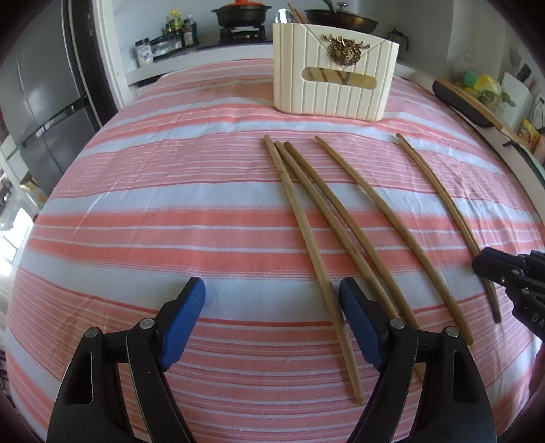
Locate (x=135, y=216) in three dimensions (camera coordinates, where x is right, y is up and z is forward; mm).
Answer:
(-112, 7, 148)

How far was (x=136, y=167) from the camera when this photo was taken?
0.618 ft

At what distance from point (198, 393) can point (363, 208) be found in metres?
0.164

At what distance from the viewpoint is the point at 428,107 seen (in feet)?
1.045

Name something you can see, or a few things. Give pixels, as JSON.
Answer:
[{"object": "spoon", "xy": [285, 15]}]

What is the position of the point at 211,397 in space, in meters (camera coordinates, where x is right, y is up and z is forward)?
(-0.031, -0.089, 0.078)

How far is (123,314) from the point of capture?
0.335 feet

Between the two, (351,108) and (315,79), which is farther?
(351,108)

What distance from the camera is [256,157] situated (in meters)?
0.186

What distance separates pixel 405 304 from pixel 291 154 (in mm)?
156

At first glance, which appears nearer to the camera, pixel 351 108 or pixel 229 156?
pixel 229 156

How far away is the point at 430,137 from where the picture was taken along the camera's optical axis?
0.230m

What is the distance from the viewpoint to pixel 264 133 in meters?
0.211

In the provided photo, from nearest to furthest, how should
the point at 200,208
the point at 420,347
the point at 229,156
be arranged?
1. the point at 420,347
2. the point at 200,208
3. the point at 229,156

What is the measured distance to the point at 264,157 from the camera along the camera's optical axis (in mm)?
185

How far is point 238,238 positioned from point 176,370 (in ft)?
0.302

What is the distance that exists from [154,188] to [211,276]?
105 millimetres

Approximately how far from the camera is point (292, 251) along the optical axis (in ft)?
0.429
